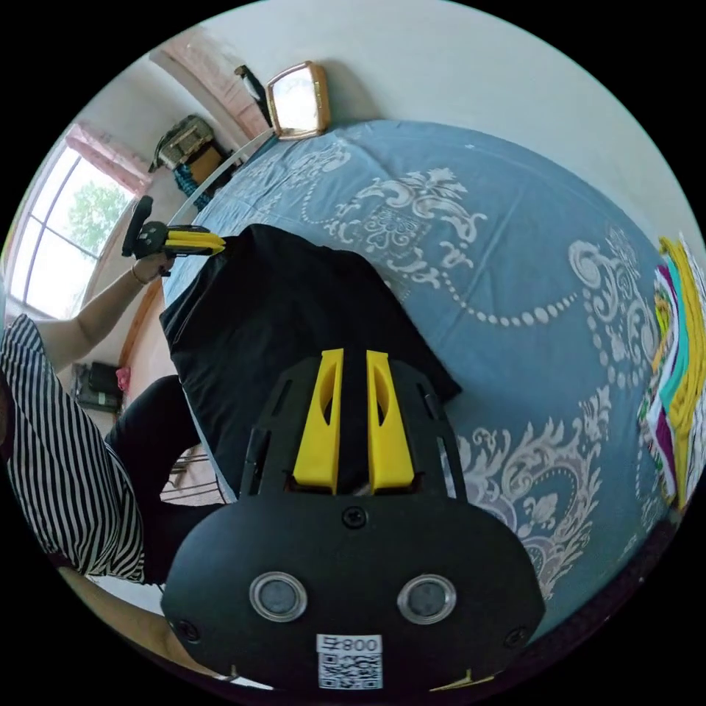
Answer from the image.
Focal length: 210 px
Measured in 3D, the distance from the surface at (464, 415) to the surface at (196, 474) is 1.768 meters.
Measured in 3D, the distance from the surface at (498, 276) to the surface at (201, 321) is 0.588 meters.
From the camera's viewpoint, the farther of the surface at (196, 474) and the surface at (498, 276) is the surface at (196, 474).
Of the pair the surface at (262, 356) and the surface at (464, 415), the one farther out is the surface at (262, 356).
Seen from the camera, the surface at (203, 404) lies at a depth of 0.351 meters.
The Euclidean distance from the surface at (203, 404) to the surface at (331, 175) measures 0.664 meters.
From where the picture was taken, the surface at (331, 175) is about 0.444 meters away.
